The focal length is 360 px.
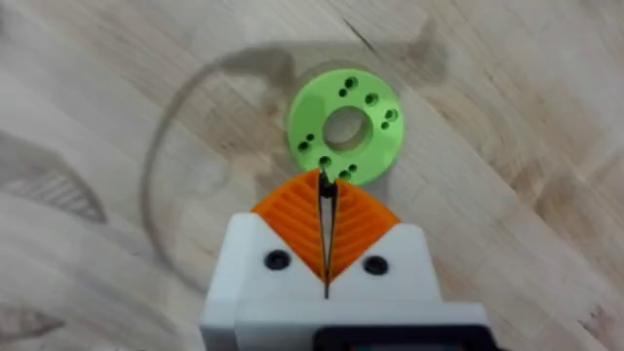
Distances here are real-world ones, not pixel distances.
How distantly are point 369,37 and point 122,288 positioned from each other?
0.282 metres

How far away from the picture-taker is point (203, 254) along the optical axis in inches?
11.68

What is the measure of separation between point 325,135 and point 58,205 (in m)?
0.210

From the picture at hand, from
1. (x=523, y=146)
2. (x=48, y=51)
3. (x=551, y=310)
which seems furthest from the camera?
(x=551, y=310)

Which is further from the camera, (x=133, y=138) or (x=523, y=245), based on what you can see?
(x=523, y=245)

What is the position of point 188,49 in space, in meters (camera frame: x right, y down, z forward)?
(-0.089, -0.085, 0.250)

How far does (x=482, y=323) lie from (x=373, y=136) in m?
0.177

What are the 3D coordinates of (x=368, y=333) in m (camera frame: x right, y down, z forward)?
(0.014, 0.045, 0.098)

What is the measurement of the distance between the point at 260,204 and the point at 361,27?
0.527ft

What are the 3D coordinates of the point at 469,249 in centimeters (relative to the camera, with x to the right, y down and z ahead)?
(13.9, 7.2, 32.4)

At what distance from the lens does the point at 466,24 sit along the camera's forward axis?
0.268 meters

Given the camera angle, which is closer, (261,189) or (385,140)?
(385,140)

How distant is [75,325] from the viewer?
0.990 ft

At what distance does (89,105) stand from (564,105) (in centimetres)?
37.0

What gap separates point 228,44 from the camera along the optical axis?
252 millimetres

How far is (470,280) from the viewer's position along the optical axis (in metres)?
0.334

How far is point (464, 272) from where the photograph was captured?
331mm

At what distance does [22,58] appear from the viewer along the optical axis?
0.787ft

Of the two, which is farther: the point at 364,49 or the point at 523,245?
the point at 523,245

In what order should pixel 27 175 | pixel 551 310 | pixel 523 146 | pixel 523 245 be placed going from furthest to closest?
pixel 551 310 → pixel 523 245 → pixel 523 146 → pixel 27 175

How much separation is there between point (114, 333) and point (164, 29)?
0.257 meters

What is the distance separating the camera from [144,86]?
25.4 cm

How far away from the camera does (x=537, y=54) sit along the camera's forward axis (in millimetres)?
281
